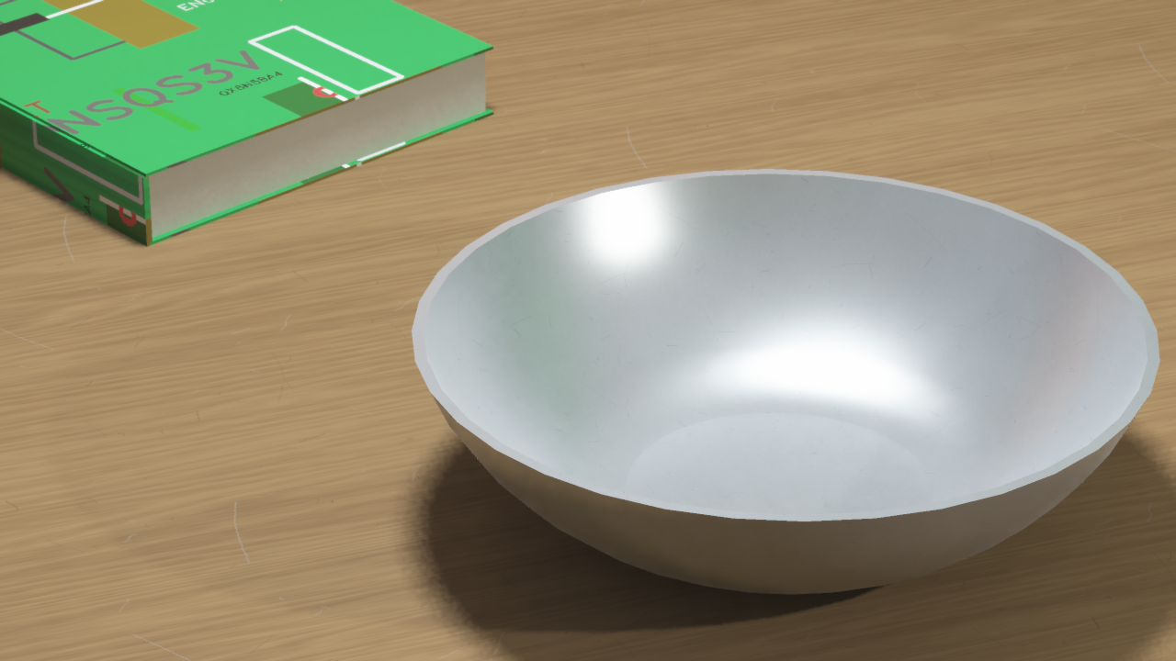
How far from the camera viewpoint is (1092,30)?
1.253 m

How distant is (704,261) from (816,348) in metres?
0.038

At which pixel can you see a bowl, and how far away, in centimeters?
(785, 373), 103.6 centimeters

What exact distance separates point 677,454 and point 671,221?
0.072 m

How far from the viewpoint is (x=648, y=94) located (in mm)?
1210

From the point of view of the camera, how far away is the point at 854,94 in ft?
3.971

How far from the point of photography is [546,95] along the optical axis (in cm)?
120.8

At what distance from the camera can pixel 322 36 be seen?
119.2cm

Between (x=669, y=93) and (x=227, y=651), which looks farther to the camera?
(x=669, y=93)

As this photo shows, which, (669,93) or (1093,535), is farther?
(669,93)

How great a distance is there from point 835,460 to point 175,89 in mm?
261

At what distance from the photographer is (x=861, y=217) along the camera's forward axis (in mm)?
1046

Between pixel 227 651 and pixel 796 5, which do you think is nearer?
pixel 227 651

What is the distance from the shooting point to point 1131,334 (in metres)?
0.977

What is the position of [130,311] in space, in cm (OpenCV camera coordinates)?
(-12.5, -0.5, 108.3)

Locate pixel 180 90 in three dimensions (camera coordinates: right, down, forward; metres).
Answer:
(-0.119, -0.070, 1.157)

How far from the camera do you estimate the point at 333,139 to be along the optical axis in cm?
115.6
